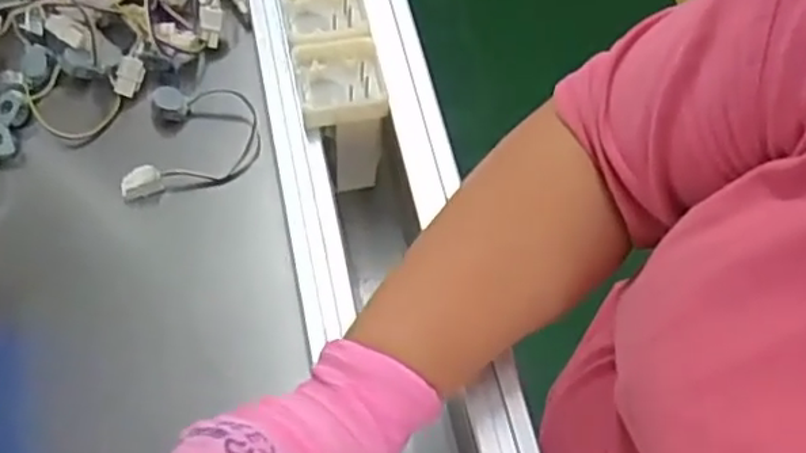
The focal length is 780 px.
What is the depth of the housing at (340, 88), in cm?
47.4
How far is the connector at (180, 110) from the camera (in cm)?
61.2
